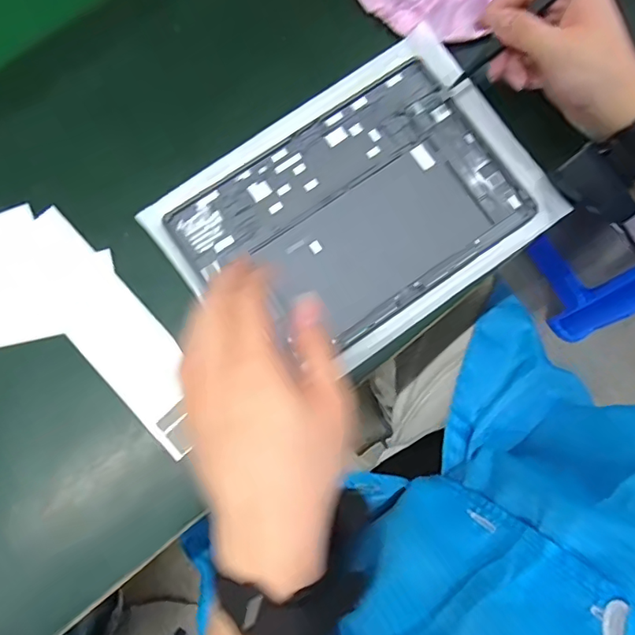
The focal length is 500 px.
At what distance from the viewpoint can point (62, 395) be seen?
1.258 ft

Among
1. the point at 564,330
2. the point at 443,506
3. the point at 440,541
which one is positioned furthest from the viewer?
the point at 564,330

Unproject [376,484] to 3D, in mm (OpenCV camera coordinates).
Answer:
(56, 158, 473)

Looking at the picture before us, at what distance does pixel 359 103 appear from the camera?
42.1 cm

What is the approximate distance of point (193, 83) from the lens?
0.444 metres

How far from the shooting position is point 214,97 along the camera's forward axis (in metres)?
0.450

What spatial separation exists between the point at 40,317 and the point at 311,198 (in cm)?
23.9

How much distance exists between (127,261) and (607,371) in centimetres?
104.8

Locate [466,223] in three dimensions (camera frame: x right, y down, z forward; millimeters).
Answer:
(121, -76, 405)

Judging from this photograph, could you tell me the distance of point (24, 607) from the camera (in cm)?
35.1

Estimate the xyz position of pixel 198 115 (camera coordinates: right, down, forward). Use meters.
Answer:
(-0.108, -0.182, 0.451)

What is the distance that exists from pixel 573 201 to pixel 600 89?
8.5 centimetres

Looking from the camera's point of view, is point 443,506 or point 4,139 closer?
point 443,506

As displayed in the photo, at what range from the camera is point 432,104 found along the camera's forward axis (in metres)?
0.417

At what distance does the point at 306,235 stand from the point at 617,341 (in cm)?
90.7

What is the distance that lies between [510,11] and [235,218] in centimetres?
25.4

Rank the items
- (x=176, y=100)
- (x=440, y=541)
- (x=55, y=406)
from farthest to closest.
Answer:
1. (x=176, y=100)
2. (x=55, y=406)
3. (x=440, y=541)

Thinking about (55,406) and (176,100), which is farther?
(176,100)

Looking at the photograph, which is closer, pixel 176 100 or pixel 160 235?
pixel 160 235

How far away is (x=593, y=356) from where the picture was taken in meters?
1.089

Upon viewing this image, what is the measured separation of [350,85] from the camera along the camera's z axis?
0.426m

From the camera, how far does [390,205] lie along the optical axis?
1.342 ft

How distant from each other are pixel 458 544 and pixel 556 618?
0.293 ft
